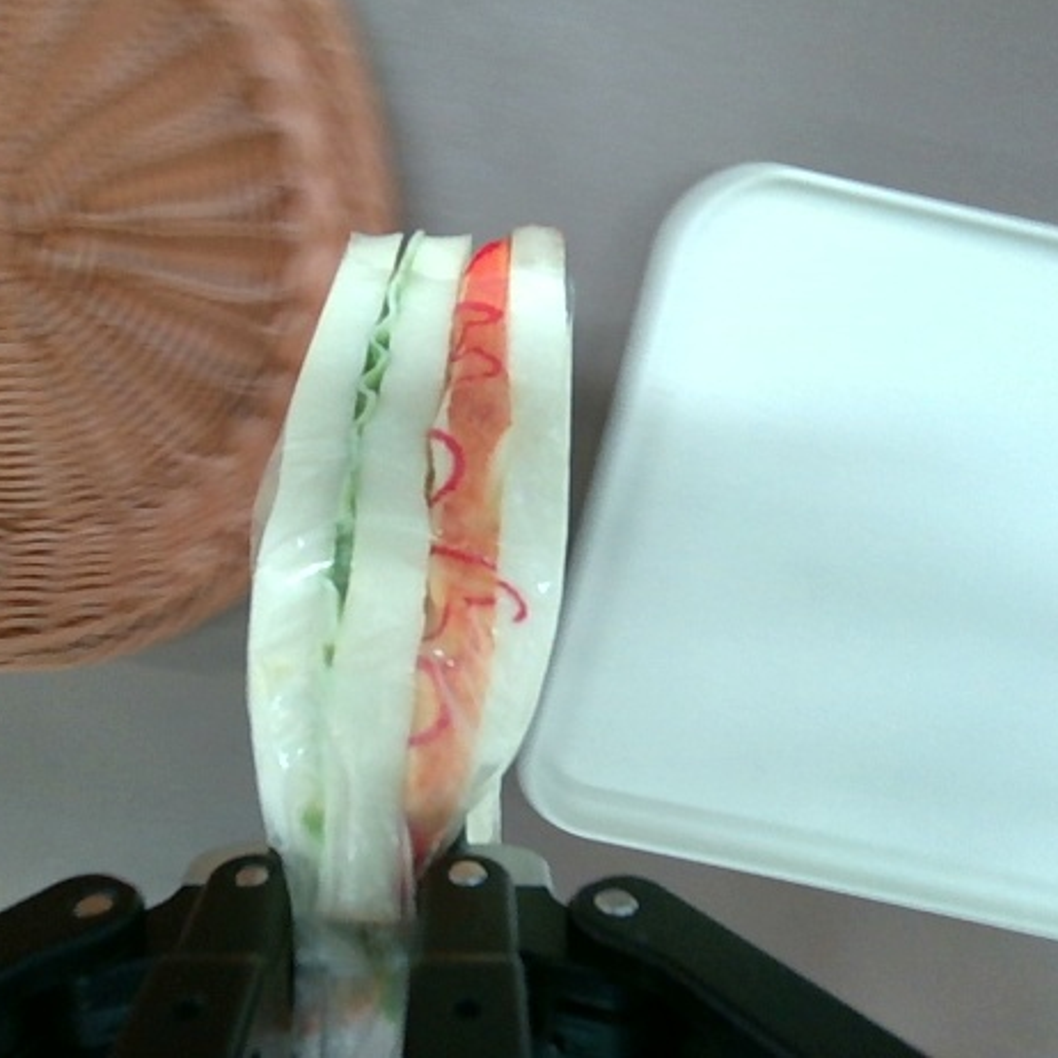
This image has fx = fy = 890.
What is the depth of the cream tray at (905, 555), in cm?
35.0
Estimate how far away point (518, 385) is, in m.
0.148
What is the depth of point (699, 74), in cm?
28.5
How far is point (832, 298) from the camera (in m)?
0.303
